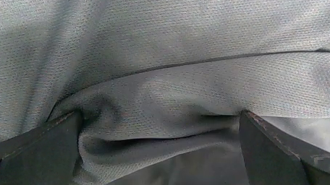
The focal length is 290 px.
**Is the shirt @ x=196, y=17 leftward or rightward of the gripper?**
Right.

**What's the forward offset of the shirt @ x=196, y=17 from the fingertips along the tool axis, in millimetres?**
Something like 35 mm.

